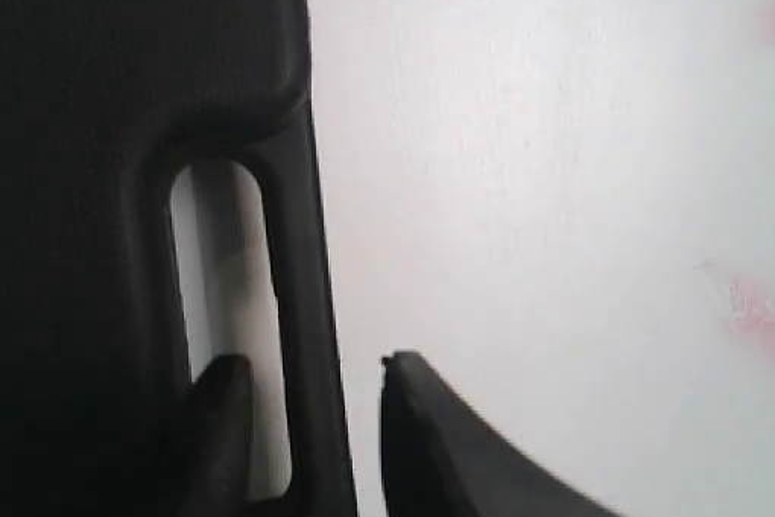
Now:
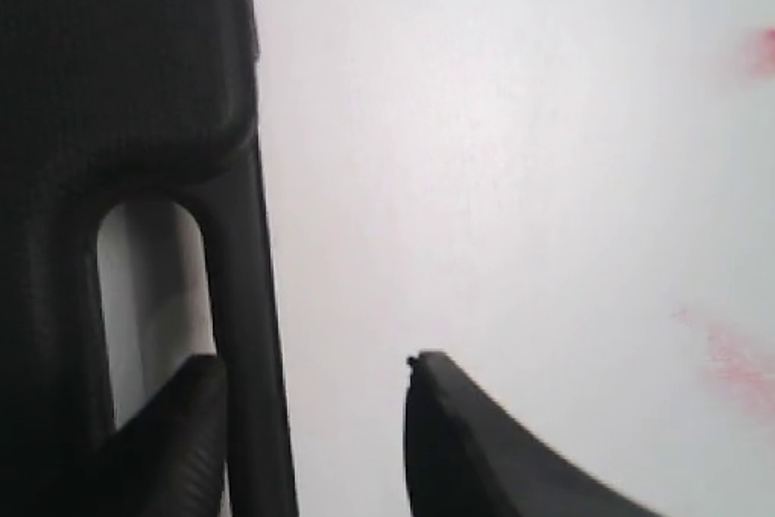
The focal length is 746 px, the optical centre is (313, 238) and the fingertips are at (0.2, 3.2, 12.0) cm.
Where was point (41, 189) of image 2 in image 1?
[124, 155]
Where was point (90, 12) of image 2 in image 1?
out of view
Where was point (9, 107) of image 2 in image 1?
[99, 78]
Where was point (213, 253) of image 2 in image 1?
[271, 205]
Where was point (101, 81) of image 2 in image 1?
[175, 52]
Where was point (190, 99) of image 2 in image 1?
[253, 65]
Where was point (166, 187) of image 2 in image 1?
[230, 147]
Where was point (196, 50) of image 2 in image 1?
[258, 22]
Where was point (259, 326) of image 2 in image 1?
[312, 264]
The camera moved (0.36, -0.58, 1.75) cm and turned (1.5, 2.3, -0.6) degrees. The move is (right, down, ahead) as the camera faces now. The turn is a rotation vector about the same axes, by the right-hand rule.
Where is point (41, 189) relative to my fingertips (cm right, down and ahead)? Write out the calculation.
In image 1: (124, 155)
Lens distortion: small
With the camera's turn undone = (124, 155) rotated by (-1.5, -2.3, 0.6) degrees = (93, 172)
Shift in x = 93 - 41 = 52 px
Pixels from centre = 93 - 313 = -220 px
Depth = (focal length × move right - pixels from centre × move ahead) / shift = (746 × 0.36 - (-220) × 1.75) / 52 = (268.56 - (-385)) / 52 = 653.56 / 52 = 12.6 cm
Right of the camera = (x - centre x) × depth / focal length = (41 - 313) × 12.6 / 746 = -4.6 cm
Down from the camera = (y - centre y) × depth / focal length = (189 - 238) × 12.6 / 746 = -0.8 cm
From the fingertips = (right, down, depth) - fingertips = (-4.6, -0.8, 12.6) - (0.2, 3.2, 12.0) = (-4.8, -4.0, 0.6) cm
Between the fingers? no
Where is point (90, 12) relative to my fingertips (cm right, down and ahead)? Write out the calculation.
In image 1: out of view, so can't triangulate
Depth by eye ≈ 13.3 cm
Right of the camera = (x - centre x) × depth / focal length = (90 - 313) × 13.3 / 746 = -4.0 cm
Down from the camera = (y - centre y) × depth / focal length = (12 - 238) × 13.3 / 746 = -4.0 cm
From the fingertips = (right, down, depth) - fingertips = (-4.0, -4.0, 13.3) - (0.2, 3.2, 12.0) = (-4.2, -7.2, 1.3) cm
Between the fingers? no
